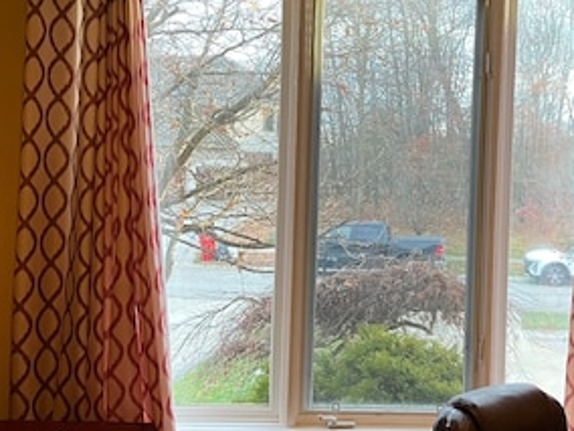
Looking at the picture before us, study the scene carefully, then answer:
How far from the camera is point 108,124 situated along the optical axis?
316 cm

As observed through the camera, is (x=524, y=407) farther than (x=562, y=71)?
No

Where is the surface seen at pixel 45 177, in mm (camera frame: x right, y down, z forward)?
(-793, -131, 3167)

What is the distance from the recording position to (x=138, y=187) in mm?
3130

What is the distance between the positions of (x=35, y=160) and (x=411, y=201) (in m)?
1.30

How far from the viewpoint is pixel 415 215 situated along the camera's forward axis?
11.0 ft

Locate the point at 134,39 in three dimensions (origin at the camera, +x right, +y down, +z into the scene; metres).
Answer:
(-0.50, -0.58, 3.10)

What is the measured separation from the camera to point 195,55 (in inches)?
131

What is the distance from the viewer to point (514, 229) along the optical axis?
3.31 m

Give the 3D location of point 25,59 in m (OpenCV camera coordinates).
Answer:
(-0.88, -0.53, 3.22)

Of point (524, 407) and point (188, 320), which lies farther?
point (188, 320)

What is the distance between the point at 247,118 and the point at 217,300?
666mm

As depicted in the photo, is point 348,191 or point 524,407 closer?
point 524,407

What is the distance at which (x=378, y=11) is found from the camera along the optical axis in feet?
10.8

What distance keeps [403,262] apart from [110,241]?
103cm

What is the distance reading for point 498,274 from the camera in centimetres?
329

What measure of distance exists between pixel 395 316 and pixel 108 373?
3.32ft

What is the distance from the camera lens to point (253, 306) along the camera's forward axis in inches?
134

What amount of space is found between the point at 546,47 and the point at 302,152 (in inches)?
38.1

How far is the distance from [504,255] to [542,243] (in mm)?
154

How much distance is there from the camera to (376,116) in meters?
3.32
